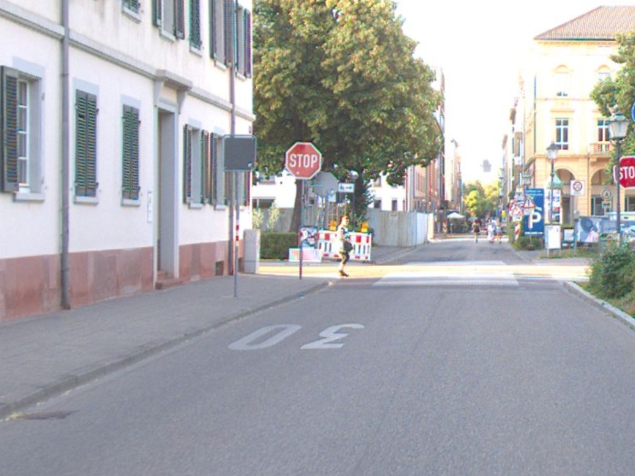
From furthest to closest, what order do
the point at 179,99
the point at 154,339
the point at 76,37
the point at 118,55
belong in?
the point at 179,99 > the point at 118,55 > the point at 76,37 > the point at 154,339

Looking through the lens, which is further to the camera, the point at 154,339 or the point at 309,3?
the point at 309,3

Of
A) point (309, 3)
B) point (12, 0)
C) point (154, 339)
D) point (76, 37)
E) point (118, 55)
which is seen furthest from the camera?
point (309, 3)

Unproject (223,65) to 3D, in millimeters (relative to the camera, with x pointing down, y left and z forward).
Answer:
(-4136, 2326, 35372)

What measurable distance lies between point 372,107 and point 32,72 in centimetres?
3367

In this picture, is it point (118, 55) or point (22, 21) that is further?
point (118, 55)

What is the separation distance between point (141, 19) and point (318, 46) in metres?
32.0

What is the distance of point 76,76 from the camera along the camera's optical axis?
900 inches

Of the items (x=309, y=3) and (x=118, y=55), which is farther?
(x=309, y=3)

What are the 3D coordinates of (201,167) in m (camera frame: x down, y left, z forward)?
(-1.55, 2.64, 32.52)

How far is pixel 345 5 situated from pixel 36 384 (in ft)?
133

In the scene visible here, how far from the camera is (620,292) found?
87.7 feet

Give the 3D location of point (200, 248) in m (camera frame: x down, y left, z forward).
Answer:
(0.21, 2.63, 32.34)

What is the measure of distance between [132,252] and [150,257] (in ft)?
4.70

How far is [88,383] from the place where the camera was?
47.3ft

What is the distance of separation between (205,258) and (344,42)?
67.3 feet

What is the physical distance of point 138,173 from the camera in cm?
2674

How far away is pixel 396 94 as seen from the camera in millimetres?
53142

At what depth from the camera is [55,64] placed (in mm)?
21800

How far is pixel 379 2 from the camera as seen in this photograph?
2074 inches

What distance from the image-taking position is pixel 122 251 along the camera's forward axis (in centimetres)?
2553

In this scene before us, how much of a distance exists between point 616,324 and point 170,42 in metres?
12.4

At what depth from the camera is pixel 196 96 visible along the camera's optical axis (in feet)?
103
